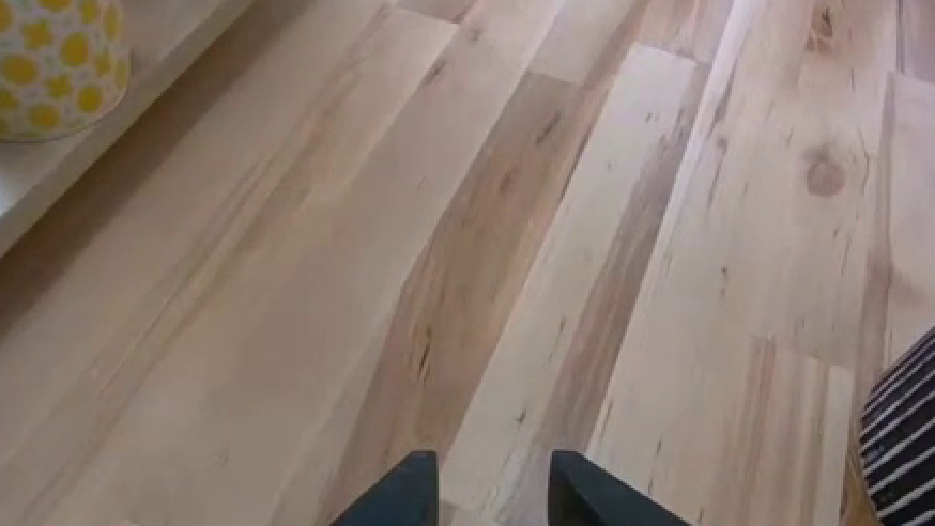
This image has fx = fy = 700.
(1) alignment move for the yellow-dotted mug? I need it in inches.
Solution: I'd say 5.5 inches left and 3.0 inches up.
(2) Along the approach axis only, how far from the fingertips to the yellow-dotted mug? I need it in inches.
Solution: 5.0 inches forward.
